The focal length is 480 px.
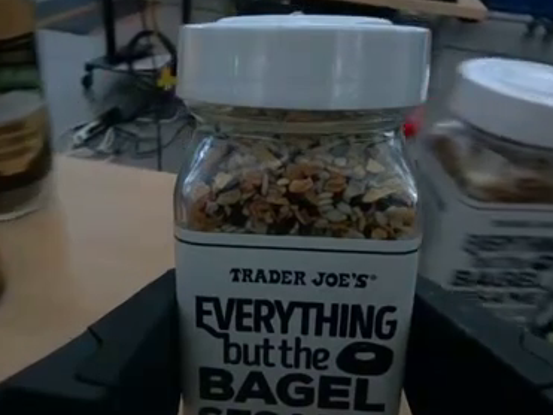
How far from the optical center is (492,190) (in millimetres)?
148

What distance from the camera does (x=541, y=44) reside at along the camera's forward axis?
14.667ft

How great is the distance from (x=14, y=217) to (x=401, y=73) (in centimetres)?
22.1

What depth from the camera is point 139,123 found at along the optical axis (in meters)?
2.476

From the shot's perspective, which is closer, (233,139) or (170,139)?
(233,139)

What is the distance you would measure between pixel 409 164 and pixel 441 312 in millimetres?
25

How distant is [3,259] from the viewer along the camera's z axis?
0.211 metres

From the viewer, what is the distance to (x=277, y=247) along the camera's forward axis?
0.077 metres

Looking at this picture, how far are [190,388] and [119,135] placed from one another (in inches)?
94.91

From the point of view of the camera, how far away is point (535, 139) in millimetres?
140

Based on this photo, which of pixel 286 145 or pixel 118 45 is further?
pixel 118 45

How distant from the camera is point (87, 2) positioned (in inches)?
178.05

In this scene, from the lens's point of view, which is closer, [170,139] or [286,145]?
[286,145]

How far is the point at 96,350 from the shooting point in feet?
0.215

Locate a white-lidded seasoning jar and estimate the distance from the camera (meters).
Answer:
(298,233), 0.076 meters

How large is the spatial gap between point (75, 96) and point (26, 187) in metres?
2.736

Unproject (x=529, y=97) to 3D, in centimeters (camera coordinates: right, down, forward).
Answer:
(6.9, -3.0, 13.7)

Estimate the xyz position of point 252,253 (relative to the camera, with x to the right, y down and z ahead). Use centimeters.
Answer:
(-0.4, 0.7, 7.7)
